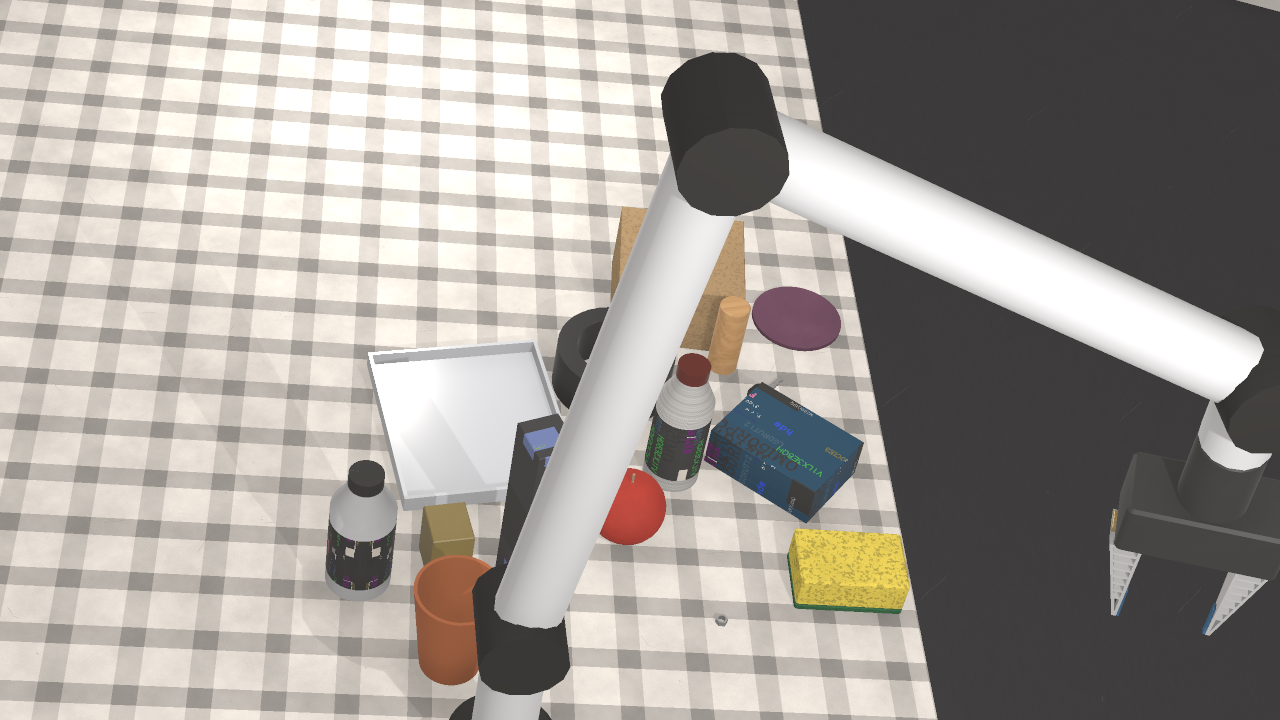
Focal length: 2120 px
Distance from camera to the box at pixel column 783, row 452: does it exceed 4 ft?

Yes

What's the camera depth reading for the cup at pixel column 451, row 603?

5.8 ft

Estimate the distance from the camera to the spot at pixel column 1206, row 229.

11.6 ft

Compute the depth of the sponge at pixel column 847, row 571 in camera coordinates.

6.1 ft

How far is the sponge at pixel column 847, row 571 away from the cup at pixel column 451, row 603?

1.2 ft

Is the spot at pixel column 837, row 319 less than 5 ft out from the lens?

No

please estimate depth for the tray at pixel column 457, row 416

6.5 ft

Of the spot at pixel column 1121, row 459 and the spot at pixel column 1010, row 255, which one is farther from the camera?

The spot at pixel column 1121, row 459

